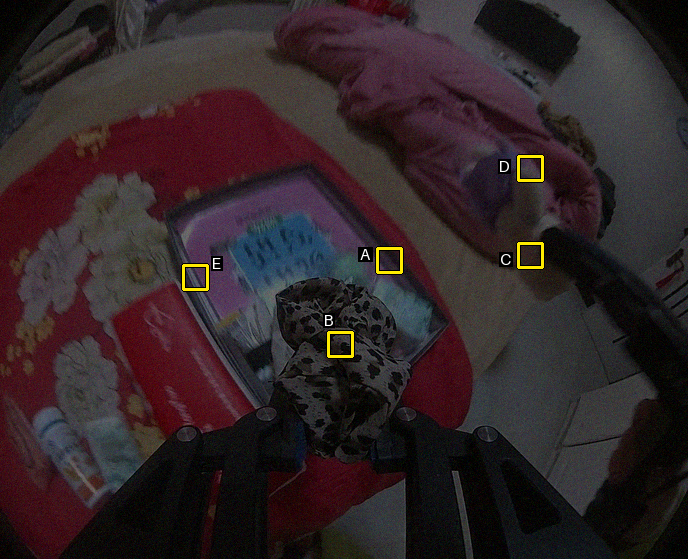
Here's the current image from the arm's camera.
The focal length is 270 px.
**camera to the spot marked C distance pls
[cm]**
11 centimetres

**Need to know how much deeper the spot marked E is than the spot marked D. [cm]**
16 centimetres

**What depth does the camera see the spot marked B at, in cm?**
9 centimetres

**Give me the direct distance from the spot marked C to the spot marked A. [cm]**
23 centimetres

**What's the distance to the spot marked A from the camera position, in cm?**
34 centimetres

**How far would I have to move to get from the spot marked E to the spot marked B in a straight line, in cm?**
24 centimetres

